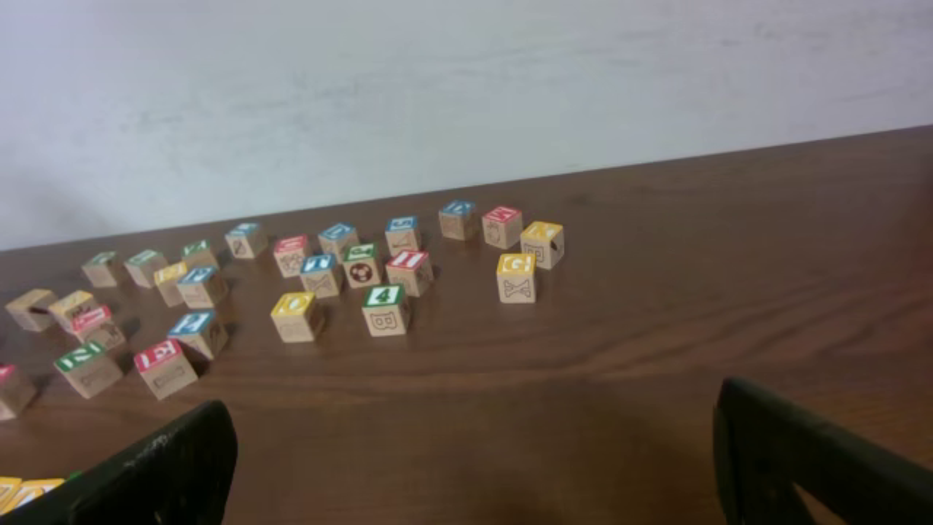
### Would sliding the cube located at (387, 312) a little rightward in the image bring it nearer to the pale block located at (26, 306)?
no

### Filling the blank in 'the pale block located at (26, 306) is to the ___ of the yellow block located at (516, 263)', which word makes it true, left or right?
left

